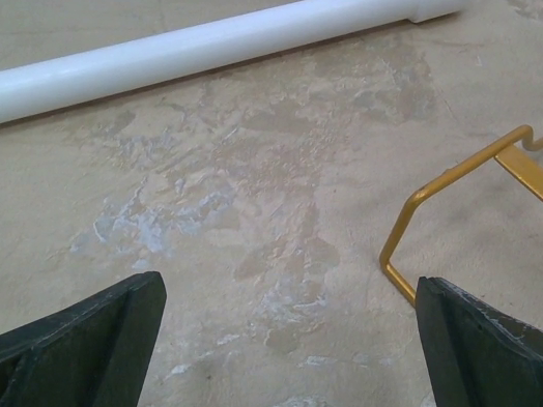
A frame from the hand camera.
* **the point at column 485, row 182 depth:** 23 centimeters.
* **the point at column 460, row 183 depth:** 23 centimeters.
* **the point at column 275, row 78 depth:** 28 centimeters.
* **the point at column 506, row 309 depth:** 19 centimeters.
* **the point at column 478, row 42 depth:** 29 centimeters.
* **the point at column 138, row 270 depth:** 21 centimeters.
